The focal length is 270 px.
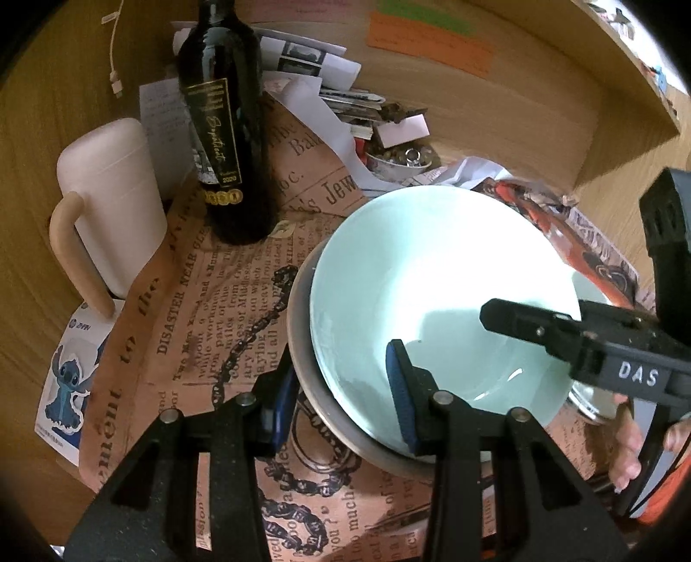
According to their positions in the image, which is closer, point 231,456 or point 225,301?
point 231,456

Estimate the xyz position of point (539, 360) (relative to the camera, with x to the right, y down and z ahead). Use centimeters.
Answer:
(11.1, 4.7, 11.8)

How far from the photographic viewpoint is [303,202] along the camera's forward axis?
0.272m

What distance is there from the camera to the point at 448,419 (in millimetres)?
68

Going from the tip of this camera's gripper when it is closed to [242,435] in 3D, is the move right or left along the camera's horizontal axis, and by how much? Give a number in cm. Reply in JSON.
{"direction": "left", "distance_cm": 2.9}

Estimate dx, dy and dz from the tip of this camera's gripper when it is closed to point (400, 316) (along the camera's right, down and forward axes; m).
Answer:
(0.034, -0.011, 0.034)

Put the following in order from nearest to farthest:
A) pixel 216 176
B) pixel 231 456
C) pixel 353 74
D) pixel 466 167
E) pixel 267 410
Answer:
1. pixel 231 456
2. pixel 267 410
3. pixel 216 176
4. pixel 353 74
5. pixel 466 167

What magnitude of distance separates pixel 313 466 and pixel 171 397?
106mm

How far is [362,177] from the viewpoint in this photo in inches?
12.73

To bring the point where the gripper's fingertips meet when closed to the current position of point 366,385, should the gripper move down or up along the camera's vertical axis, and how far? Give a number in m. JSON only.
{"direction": "down", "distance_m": 0.020}

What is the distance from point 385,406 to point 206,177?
221 mm

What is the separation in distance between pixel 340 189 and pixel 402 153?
0.442 ft

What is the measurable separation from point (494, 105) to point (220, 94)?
44.0 centimetres

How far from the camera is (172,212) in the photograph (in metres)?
0.215

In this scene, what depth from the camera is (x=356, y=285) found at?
149 millimetres

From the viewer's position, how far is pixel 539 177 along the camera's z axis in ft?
1.429

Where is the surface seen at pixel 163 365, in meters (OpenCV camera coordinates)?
(-0.137, 0.065, 0.156)

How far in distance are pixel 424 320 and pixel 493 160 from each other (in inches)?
17.01

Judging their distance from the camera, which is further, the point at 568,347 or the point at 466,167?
the point at 466,167

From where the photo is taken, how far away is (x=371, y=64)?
1.011 ft

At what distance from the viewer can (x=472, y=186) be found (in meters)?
0.399

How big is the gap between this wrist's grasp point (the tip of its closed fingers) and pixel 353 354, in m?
0.006

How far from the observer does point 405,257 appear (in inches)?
6.66

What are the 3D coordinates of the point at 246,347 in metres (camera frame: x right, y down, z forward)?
(-0.069, 0.047, 0.170)

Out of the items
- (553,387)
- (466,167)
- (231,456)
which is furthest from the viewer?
(466,167)

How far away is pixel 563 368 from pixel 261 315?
0.201 metres

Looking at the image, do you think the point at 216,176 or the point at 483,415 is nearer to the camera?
the point at 483,415
